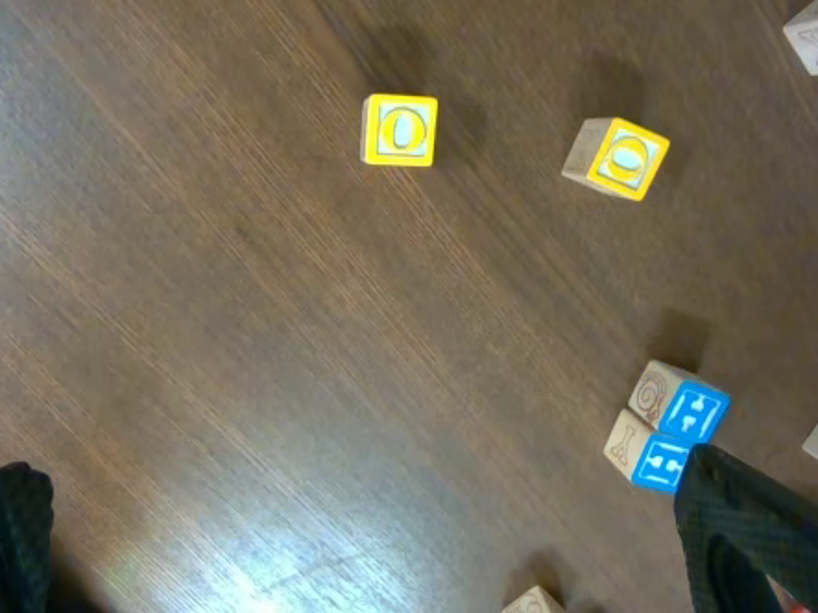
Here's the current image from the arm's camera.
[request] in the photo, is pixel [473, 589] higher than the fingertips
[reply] No.
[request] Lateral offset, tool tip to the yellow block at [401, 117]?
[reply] Right: 2.5 cm.
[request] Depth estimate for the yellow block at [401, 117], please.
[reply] 26.6 cm.
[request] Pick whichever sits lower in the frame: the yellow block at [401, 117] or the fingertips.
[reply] The fingertips.
